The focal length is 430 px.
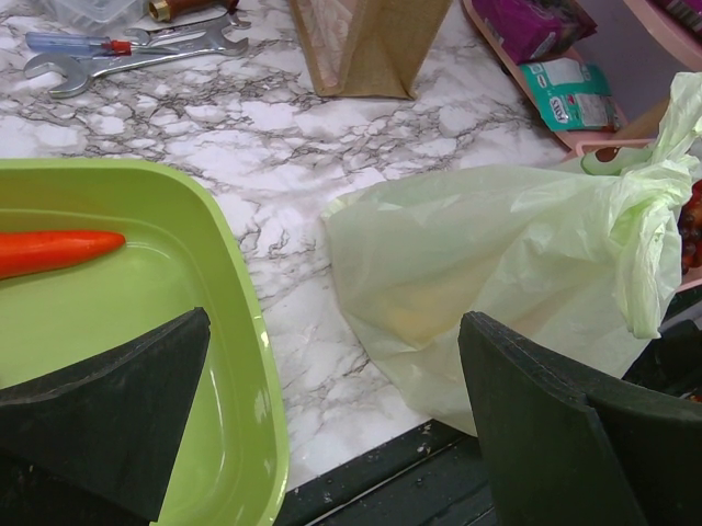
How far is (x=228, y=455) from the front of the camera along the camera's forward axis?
1.061 ft

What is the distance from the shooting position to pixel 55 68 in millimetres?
398

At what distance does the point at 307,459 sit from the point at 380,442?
2.60 inches

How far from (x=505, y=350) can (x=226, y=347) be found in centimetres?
27.1

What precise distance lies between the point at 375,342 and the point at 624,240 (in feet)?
0.757

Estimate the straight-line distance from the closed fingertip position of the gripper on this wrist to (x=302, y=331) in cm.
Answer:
24.5

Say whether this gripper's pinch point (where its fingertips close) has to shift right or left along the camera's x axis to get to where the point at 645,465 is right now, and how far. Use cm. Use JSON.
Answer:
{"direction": "right", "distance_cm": 4.6}

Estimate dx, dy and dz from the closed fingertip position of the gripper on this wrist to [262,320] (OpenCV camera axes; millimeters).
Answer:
(-56, 17, 147)

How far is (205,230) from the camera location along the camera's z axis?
12.86 inches

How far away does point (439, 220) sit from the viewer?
303mm

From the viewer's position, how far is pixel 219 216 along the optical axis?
1.035 ft

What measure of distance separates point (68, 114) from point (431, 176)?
33.4 centimetres

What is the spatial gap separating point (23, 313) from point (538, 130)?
674mm

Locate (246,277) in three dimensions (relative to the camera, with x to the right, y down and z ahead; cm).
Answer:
(-7.6, 0.7, 30.4)

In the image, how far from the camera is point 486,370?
0.120m

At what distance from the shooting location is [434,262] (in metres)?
0.311

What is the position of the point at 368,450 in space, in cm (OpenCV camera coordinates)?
(1.2, 15.7, 36.7)

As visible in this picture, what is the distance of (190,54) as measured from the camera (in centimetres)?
46.5

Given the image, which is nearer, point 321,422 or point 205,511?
point 205,511

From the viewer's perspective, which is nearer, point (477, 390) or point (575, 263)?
point (477, 390)

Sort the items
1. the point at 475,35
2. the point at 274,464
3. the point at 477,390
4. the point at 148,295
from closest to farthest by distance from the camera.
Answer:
the point at 477,390 < the point at 274,464 < the point at 148,295 < the point at 475,35

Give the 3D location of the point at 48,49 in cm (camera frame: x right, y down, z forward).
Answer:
(-28.9, -20.7, 40.2)

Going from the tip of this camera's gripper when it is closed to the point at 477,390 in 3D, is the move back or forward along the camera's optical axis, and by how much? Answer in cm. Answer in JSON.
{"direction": "back", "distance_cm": 2.1}

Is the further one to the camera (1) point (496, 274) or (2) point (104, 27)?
(2) point (104, 27)

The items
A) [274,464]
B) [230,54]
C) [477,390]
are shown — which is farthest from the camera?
[230,54]

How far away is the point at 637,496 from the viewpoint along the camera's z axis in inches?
2.46

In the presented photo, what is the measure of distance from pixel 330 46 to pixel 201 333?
0.448 m
